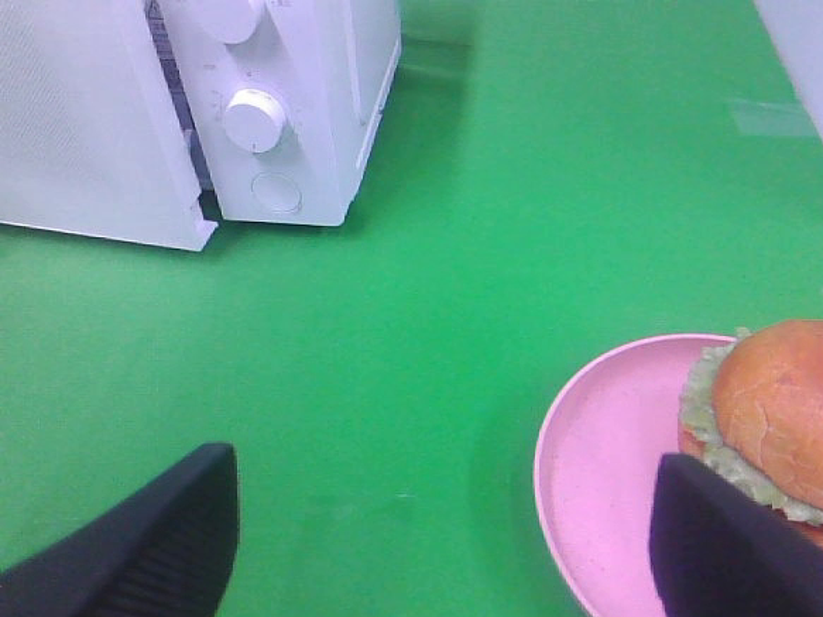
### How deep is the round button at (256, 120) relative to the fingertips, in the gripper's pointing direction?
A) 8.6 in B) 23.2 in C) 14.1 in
C

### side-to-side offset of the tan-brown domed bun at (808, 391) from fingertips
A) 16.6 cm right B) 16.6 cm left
A

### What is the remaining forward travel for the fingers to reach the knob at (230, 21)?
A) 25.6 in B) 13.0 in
B

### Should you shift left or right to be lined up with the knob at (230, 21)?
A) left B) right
A

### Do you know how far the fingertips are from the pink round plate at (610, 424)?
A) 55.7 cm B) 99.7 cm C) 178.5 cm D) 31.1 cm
D

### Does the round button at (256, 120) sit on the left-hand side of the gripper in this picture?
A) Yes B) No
A

